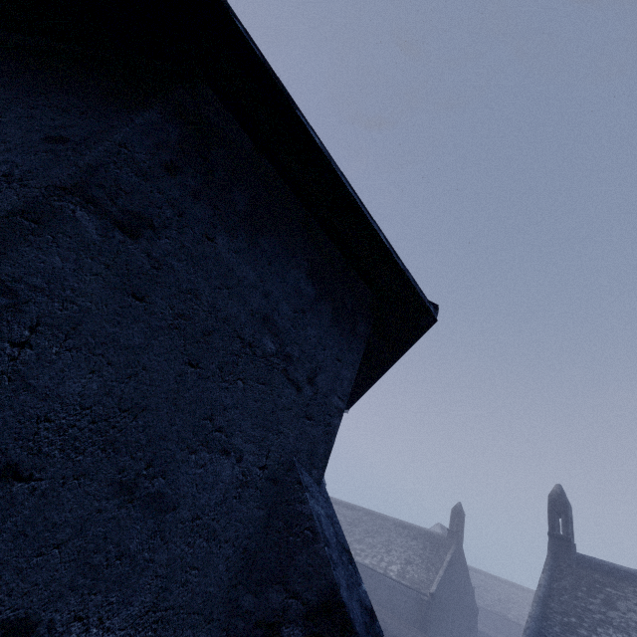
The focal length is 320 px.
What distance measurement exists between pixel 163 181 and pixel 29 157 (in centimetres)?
74

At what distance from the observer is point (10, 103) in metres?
2.33

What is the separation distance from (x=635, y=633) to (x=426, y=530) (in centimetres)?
2777

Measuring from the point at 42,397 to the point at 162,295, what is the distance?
86cm

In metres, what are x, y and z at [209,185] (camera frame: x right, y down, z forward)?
(-0.87, -1.06, 2.54)

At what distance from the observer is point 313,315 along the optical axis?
3.22 meters

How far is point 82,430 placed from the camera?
177 centimetres

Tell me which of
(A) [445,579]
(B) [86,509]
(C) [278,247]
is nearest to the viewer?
(B) [86,509]

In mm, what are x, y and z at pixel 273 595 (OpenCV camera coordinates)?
(-318, 1946, 2236)

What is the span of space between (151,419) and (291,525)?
1357 millimetres

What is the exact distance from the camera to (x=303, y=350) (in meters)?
3.06

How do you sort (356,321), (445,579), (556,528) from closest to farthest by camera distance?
(356,321) → (556,528) → (445,579)

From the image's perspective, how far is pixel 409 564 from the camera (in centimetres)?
3612

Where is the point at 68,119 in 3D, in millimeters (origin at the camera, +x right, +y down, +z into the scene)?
(-1722, -1366, 2191)

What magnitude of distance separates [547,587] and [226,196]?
27.7 m

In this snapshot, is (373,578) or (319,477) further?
(373,578)

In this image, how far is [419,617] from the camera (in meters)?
31.2

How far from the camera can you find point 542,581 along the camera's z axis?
63.3ft

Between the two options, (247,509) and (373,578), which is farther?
(373,578)

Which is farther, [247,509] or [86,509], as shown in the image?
[247,509]

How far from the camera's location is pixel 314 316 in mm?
3232

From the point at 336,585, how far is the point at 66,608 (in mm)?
1543

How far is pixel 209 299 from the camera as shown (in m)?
2.42
